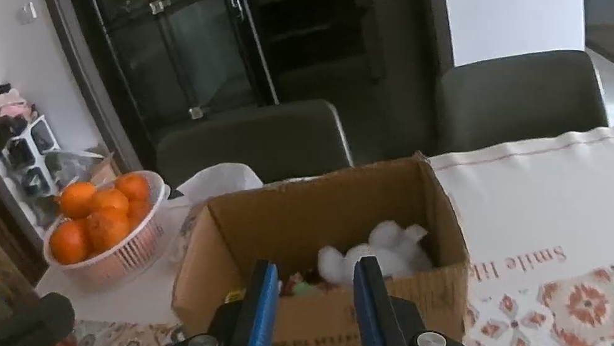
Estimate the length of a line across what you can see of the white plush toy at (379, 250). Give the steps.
Real size: about 10.9 cm
Endpoints: (317, 261), (418, 244)
Size in the image = sqrt((418 - 317)^2 + (261 - 244)^2) = 102 px
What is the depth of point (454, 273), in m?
0.249
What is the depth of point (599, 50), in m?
2.551
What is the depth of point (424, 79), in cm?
163.3
